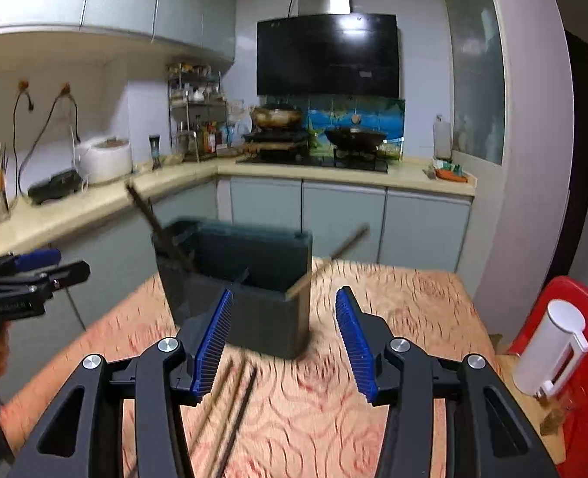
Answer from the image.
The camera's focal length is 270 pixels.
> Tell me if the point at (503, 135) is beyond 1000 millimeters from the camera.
No
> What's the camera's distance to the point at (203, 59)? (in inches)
That's 51.7 inches.
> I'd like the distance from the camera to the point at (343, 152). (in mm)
Roughly 1352 millimeters from the viewpoint.
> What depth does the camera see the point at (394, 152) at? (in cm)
Roughly 146.4 centimeters.
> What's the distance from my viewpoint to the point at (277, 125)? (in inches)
Looks like 50.2 inches.
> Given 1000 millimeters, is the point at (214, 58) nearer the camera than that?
No
